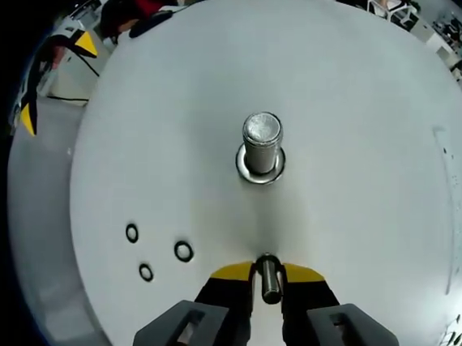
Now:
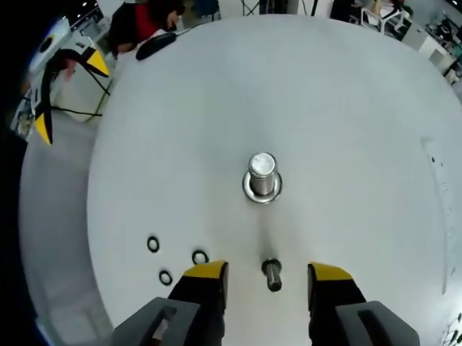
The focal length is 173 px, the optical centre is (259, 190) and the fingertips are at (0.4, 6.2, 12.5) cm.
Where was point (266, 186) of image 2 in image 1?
[265, 161]
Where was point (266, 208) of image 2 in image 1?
[264, 190]
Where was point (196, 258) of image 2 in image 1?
[179, 250]
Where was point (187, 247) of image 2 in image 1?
[169, 237]
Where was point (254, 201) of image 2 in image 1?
[249, 181]
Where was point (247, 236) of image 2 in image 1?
[240, 224]
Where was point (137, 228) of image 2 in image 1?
[119, 215]
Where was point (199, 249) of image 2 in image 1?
[183, 239]
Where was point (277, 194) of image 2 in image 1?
[279, 173]
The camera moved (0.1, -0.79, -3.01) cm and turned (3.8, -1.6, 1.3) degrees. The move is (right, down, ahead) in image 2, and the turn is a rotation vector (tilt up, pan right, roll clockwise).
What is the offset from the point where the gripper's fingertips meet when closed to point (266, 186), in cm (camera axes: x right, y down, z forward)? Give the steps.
Match in image 1: (265, 161)
Lens distortion: small
Without the rotation = (265, 161) rotated by (-3.8, 1.6, -1.3) degrees = (269, 172)
Shift in y = 172 − 186 = -14 px
Pixels from centre = 172 − 190 = -18 px
Depth = (focal length × move down − pixels from centre × move ahead) / shift = (173 × (-0.79) − (-18) × (-3.01)) / (-14) = (-136.67 − 54.18) / (-14) = -190.85 / (-14) = 13.6 cm
Right of the camera = (x − centre x) × depth / focal length = (266 − 259) × 13.6 / 173 = 0.6 cm
Down from the camera = (y − centre y) × depth / focal length = (186 − 190) × 13.6 / 173 = -0.3 cm
From the fingertips = (right, down, depth) − fingertips = (0.6, -0.3, 13.6) − (0.4, 6.2, 12.5) = (0.2, -6.5, 1.1) cm
Between the fingers? no
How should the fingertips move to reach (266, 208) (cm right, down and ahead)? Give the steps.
Match in image 1: (264, 190)
Lens distortion: small
Without the rotation = (264, 190) rotated by (-3.8, 1.6, -1.3) degrees = (269, 201)
Shift in y = 201 − 208 = -7 px, too small to triangulate
Depth ≈ 16.8 cm
Right of the camera = (x − centre x) × depth / focal length = (266 − 259) × 16.8 / 173 = 0.7 cm
Down from the camera = (y − centre y) × depth / focal length = (208 − 190) × 16.8 / 173 = 1.7 cm
From the fingertips = (right, down, depth) − fingertips = (0.7, 1.7, 16.8) − (0.4, 6.2, 12.5) = (0.3, -4.5, 4.3) cm
Between the fingers? no
